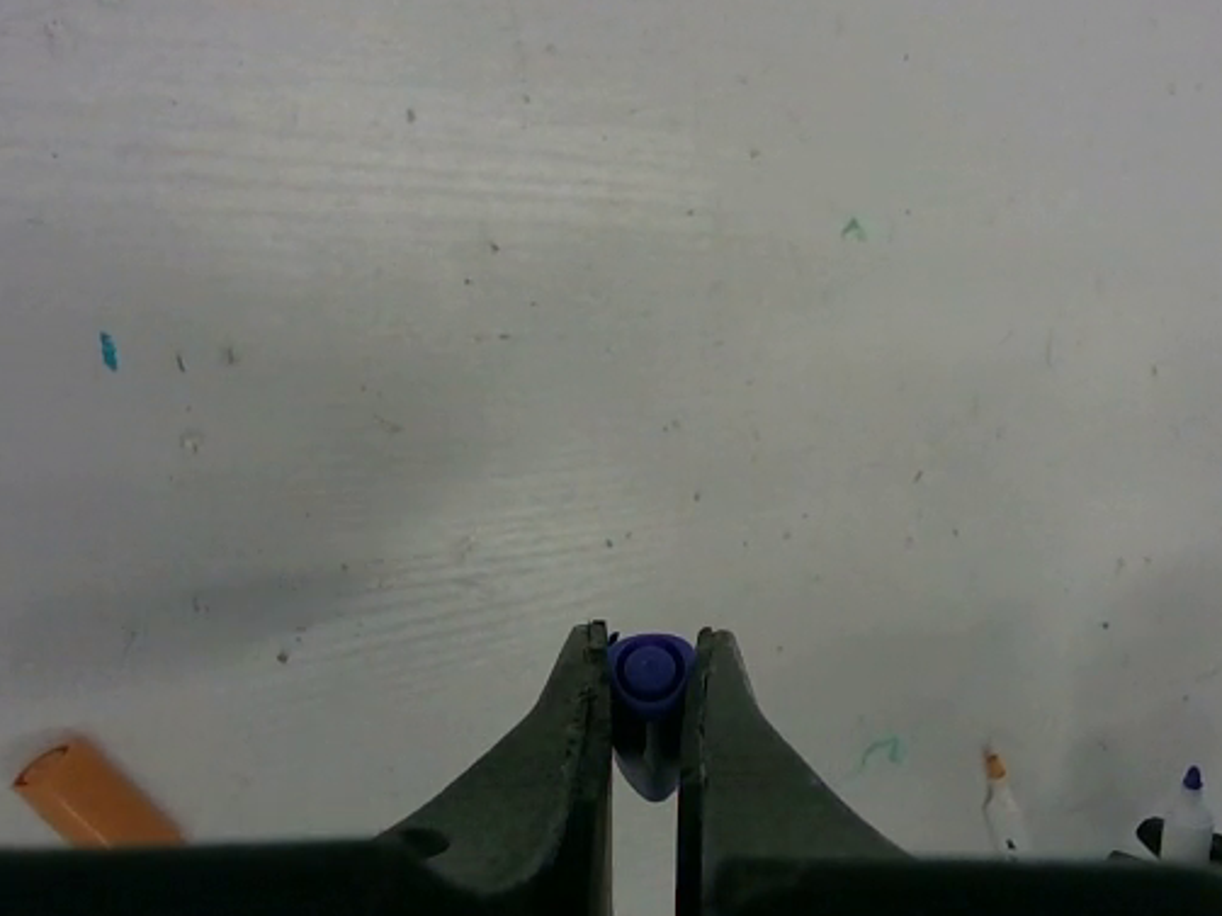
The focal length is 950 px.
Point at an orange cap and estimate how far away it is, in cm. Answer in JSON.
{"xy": [86, 798], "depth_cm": 16.5}
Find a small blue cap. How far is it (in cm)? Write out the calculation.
Pixel: (652, 664)
Endpoints: (611, 677), (688, 677)
Size in pixels = 688 - 611 = 77 px
Real size: about 1.0 cm
Distance = focal length * real size / size in pixels = 950 * 1.0 / 77 = 12.3 cm
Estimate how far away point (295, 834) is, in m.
0.192
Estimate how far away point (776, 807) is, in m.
0.082
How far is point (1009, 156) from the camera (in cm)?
25.3
